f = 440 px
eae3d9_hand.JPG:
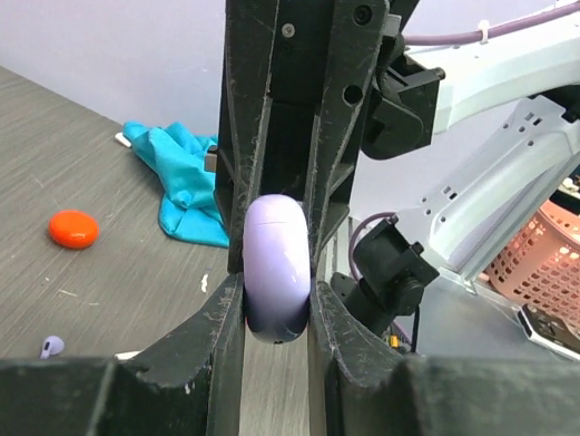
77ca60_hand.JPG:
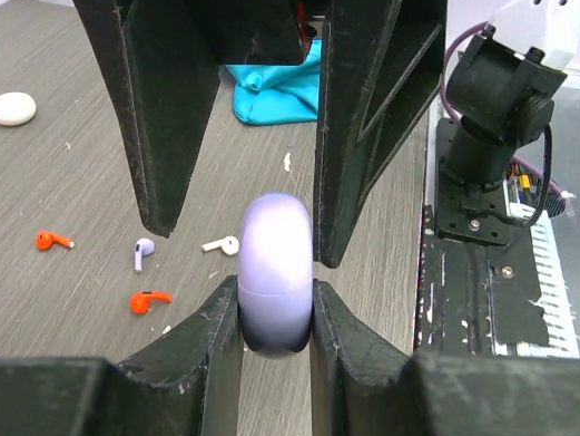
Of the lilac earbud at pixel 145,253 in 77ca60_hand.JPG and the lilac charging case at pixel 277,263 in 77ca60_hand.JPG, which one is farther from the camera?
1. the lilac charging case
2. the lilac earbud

2

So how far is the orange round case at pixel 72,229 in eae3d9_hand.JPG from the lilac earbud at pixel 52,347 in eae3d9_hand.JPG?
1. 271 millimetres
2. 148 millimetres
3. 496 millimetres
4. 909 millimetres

2

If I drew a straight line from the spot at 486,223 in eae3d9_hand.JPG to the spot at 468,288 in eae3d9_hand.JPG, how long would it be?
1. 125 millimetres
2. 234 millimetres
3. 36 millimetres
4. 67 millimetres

1

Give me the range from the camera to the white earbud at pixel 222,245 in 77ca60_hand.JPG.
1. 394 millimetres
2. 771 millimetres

1

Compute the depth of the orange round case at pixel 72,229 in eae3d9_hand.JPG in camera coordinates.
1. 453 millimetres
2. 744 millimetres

1

